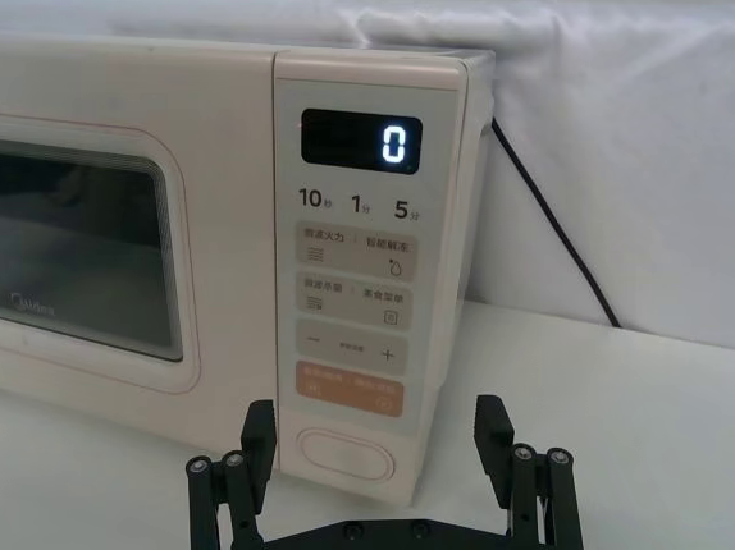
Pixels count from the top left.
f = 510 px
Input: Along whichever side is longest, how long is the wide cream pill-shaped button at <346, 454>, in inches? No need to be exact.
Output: about 2 in
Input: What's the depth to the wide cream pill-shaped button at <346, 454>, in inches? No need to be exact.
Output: about 11 in
